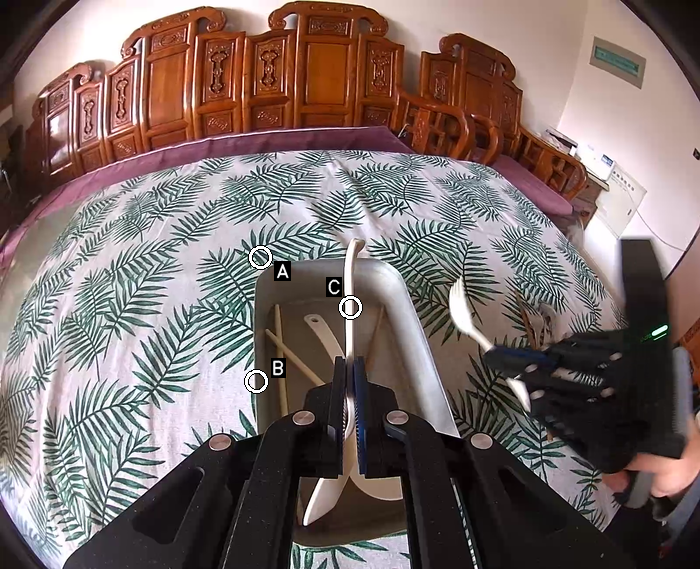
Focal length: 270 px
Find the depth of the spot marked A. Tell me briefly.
29.7 cm, roughly.

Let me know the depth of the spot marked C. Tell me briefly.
Its depth is about 15.6 cm.

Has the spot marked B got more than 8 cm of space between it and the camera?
Yep

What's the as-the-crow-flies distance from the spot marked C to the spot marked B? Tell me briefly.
Estimated: 7.5 cm.

